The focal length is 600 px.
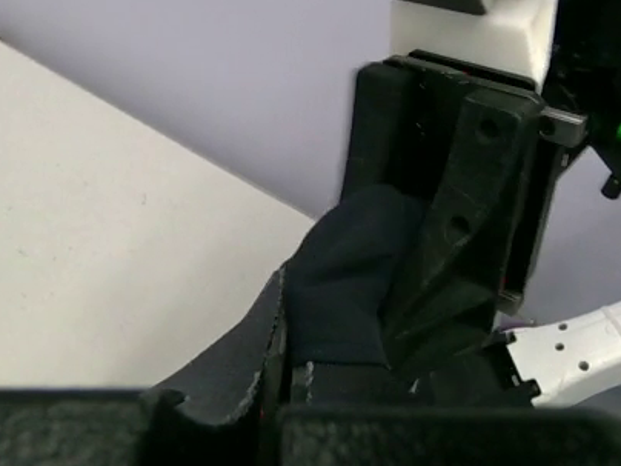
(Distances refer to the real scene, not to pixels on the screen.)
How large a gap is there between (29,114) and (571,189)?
25.19 inches

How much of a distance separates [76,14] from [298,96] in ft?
1.06

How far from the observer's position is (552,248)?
28.67 inches

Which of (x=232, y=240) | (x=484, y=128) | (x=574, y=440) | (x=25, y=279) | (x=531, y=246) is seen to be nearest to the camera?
(x=574, y=440)

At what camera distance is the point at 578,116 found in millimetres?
192

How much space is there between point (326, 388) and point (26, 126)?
2.347 ft

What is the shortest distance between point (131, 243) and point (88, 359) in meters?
0.15

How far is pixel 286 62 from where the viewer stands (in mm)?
718

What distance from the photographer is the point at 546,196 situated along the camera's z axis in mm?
210

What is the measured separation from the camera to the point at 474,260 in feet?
0.67

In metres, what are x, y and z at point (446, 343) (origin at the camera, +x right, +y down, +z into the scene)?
(0.049, 0.040, 0.216)

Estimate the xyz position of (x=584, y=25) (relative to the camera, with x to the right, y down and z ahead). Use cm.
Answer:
(10.8, -8.1, 22.9)

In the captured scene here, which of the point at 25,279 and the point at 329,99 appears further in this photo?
the point at 329,99

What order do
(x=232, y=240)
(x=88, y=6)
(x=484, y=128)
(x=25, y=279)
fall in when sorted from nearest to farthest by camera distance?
(x=484, y=128) → (x=25, y=279) → (x=232, y=240) → (x=88, y=6)

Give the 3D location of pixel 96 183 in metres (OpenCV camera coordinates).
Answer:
(-0.238, -0.055, 0.672)

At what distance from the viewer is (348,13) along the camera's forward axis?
660 millimetres

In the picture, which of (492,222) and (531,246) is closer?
(492,222)

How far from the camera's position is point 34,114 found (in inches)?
28.27

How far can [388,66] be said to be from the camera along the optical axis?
8.10 inches

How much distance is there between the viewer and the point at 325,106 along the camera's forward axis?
730 millimetres

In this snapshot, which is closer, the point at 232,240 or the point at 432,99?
the point at 432,99

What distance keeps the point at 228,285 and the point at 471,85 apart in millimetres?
472

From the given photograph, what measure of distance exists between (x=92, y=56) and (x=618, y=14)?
2.423 ft
